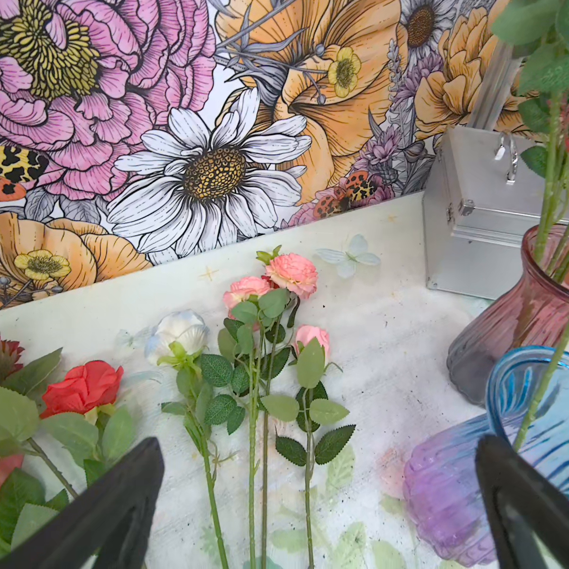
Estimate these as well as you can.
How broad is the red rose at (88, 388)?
Probably around 5.2 cm.
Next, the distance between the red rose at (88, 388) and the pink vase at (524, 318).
Around 48.5 cm.
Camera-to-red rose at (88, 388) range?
Roughly 36.4 cm.
